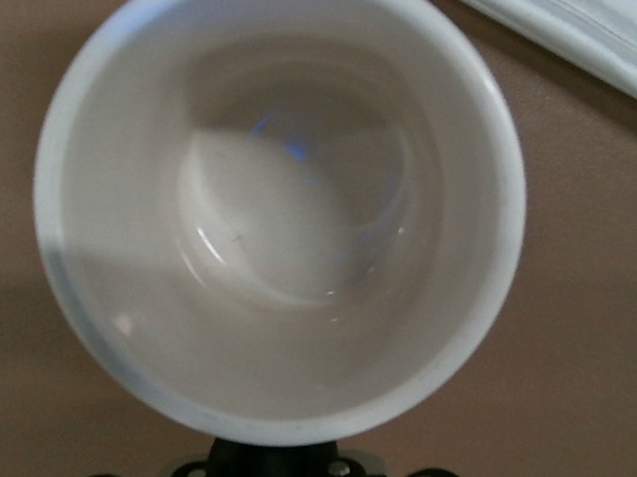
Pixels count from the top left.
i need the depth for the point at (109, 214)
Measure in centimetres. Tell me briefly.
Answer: Depth: 13.0 cm.
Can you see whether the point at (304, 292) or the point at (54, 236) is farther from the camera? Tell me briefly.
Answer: The point at (304, 292), I'd say.
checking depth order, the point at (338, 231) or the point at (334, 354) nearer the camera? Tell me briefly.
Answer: Should be the point at (334, 354).
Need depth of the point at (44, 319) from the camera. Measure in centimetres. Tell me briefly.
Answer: Estimated at 19.8 cm.
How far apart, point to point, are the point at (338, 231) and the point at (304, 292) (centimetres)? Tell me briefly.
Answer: About 2.3 cm.
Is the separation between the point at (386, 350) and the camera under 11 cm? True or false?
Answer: False.
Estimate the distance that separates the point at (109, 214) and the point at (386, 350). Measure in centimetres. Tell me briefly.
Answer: It comes to 7.9 cm.
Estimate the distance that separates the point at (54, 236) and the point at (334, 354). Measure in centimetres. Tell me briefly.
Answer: Approximately 7.9 cm.
